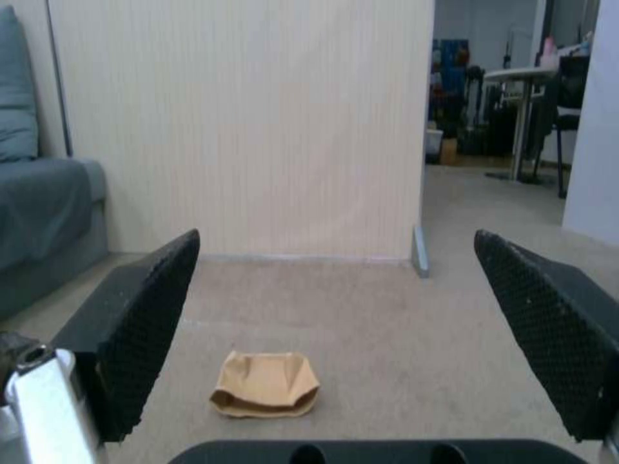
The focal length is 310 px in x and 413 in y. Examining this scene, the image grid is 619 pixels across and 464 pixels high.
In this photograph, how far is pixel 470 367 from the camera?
67.0cm

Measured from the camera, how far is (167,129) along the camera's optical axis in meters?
1.163

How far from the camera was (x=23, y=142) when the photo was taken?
1.037 m

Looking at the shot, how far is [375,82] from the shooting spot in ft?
3.563

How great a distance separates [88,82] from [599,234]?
7.139 ft

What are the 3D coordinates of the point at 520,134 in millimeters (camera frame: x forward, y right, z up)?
(2875, 1961, 685)

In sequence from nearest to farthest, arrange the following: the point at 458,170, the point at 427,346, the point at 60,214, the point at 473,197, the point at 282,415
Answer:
the point at 282,415 < the point at 427,346 < the point at 60,214 < the point at 473,197 < the point at 458,170

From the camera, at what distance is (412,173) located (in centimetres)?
115.4

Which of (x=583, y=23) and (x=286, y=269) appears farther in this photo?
(x=583, y=23)

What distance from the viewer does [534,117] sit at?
9.658ft

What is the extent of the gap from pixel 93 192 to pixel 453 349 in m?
1.239

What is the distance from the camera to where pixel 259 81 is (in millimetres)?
1112

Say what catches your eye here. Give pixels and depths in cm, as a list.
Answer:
- tan paper bag [264,385]: 56.7 cm

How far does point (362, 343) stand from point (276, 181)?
61.2 cm

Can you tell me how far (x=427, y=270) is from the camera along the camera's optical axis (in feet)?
3.533

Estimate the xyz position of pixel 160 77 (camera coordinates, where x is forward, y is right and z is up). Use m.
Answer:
(1.122, -0.531, 0.418)

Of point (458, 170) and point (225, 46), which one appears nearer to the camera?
point (225, 46)

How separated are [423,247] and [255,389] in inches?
31.27
